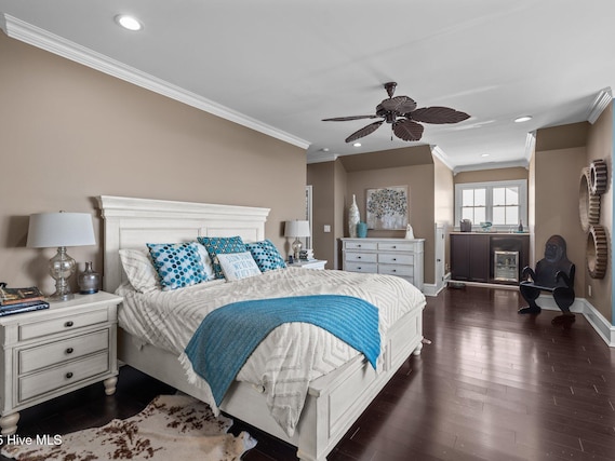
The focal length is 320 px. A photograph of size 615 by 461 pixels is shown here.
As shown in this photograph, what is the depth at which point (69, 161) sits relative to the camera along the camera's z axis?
8.41 ft

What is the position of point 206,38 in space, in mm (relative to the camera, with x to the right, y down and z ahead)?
(-750, -1436, 2414)

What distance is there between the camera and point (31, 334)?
200 centimetres

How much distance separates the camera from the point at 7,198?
2259mm

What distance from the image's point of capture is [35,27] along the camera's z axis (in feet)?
7.52

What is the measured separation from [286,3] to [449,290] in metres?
5.59

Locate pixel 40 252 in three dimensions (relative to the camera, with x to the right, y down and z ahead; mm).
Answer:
(-1990, 161, 2419)

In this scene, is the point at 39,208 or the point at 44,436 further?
the point at 39,208

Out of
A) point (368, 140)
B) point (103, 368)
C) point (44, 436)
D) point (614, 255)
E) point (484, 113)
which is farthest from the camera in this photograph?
point (368, 140)

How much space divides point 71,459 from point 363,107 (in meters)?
3.82

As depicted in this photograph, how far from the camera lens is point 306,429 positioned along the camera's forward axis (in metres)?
1.58

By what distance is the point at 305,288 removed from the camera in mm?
2520

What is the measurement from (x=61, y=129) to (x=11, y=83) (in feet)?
1.25

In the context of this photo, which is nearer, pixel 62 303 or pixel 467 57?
pixel 62 303

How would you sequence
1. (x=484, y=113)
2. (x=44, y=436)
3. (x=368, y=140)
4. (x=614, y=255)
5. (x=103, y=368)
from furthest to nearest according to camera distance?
(x=368, y=140)
(x=484, y=113)
(x=614, y=255)
(x=103, y=368)
(x=44, y=436)

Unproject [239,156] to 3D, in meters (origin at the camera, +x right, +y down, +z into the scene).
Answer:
(-0.85, -0.94, 4.06)

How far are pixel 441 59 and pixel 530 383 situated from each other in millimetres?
2704

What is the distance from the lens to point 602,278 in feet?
12.0

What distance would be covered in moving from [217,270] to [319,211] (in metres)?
3.63

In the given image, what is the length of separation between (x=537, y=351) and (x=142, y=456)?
11.2 feet

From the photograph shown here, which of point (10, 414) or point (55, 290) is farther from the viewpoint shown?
point (55, 290)

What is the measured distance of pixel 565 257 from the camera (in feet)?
14.9

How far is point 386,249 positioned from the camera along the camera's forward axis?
19.3 ft
